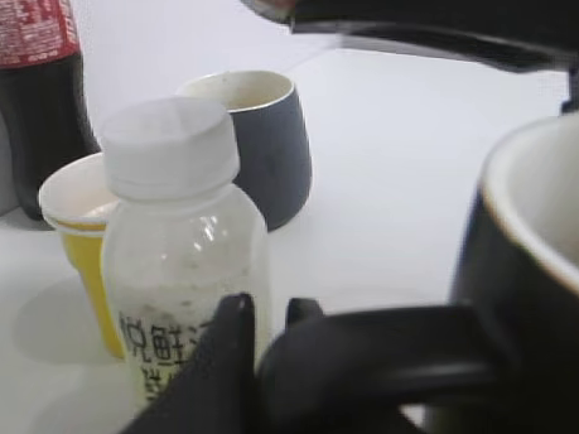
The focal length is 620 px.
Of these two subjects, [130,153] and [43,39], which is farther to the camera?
[43,39]

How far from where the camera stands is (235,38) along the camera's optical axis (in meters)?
0.608

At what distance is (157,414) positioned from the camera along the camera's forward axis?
78 millimetres

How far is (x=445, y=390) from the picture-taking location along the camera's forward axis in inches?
2.79

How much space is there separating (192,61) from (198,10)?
4.6 centimetres

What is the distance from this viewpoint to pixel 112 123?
0.181 m

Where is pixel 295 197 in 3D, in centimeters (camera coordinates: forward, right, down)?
(39.1, 0.4, -1.2)

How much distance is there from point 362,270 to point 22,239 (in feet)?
0.732

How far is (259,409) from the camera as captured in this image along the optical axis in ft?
0.253

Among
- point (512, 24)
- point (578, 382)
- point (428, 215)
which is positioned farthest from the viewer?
point (428, 215)

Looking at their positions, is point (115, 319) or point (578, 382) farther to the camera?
point (115, 319)

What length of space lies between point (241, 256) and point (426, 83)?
469mm

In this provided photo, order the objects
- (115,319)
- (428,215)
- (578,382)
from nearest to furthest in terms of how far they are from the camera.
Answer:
(578,382)
(115,319)
(428,215)

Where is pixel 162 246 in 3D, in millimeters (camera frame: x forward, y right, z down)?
(182, -38, 9)

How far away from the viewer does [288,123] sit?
373 mm

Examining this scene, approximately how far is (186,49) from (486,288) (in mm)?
512

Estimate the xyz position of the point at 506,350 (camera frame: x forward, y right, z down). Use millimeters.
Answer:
(74, 25, 15)

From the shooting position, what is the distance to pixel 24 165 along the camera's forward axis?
402mm

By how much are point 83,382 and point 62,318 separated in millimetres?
55

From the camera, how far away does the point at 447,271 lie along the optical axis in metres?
0.345

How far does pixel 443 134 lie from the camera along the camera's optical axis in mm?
504

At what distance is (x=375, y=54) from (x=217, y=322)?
0.649m

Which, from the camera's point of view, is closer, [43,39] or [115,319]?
[115,319]
